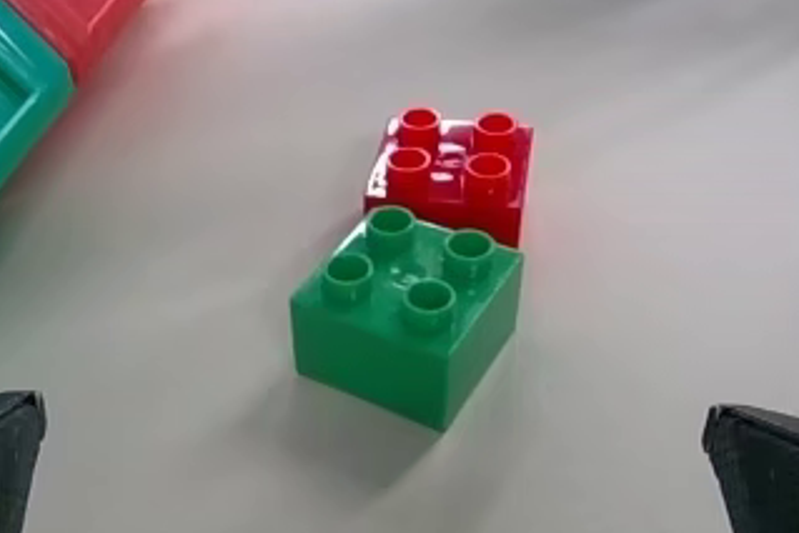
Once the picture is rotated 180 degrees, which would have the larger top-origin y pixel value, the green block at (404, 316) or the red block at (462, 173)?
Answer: the red block
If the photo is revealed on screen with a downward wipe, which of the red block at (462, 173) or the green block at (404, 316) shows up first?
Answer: the red block
